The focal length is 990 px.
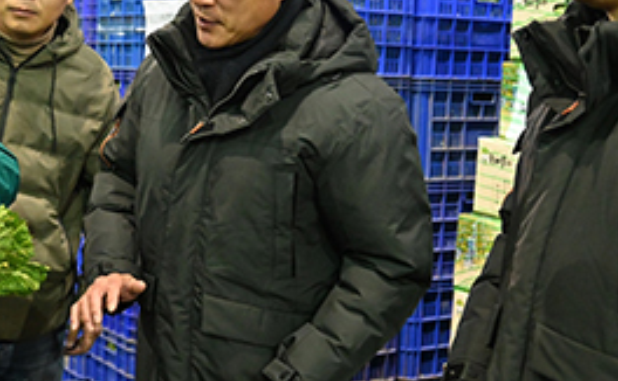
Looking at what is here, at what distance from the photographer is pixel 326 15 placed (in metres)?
2.27

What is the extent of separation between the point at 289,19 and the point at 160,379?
2.82 feet

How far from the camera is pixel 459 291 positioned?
3235 mm

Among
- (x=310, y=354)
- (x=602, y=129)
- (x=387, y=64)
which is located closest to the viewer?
(x=602, y=129)

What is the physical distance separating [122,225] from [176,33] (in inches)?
19.0

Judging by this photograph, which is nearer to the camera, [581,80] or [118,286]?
[581,80]

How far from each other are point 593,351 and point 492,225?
152 centimetres

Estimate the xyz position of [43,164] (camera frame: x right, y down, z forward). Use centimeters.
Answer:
(-75, -7, 276)

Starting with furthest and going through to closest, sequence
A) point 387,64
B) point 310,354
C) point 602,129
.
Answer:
point 387,64, point 310,354, point 602,129

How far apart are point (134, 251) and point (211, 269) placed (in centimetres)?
30

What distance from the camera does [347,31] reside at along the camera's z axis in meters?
2.28

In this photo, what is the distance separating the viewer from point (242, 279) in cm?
213

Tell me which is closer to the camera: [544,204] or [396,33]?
[544,204]

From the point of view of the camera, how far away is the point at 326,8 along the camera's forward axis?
7.50 ft

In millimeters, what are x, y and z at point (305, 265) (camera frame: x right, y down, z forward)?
(-9, 163, 2150)

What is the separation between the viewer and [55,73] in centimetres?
284

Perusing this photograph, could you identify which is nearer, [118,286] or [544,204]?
[544,204]

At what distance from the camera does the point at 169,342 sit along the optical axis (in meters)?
2.18

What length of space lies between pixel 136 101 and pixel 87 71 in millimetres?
531

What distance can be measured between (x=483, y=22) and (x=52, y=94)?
6.30 ft

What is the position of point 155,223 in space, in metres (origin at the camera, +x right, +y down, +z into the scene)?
(-0.35, 0.07, 2.23)

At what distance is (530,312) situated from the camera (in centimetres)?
177

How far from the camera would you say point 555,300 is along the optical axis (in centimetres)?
172
